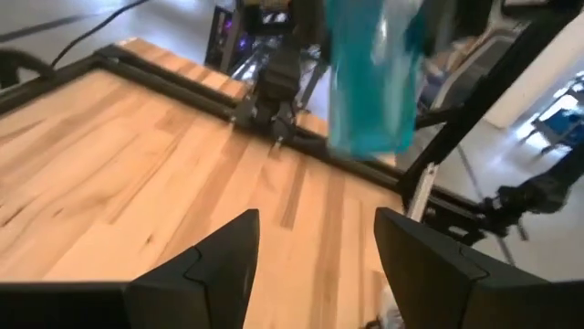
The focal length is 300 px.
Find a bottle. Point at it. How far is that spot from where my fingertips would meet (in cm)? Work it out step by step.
Where the fingertips would meet: pixel (321, 219), depth ≈ 11.0 cm
Bottle: pixel (373, 77), depth ≈ 10.6 cm
Ahead = object depth - fingertip depth = 10.6 - 11.0 = -0.4 cm
Right of the fingertips ≈ 1.9 cm
Down from the fingertips ≈ -5.1 cm
Total distance = √(ahead² + right² + down²) = √((-0.4)² + 1.9² + (-5.1)²) = 5.5 cm
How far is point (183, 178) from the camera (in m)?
0.496
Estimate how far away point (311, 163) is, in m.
0.656
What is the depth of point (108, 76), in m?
0.616
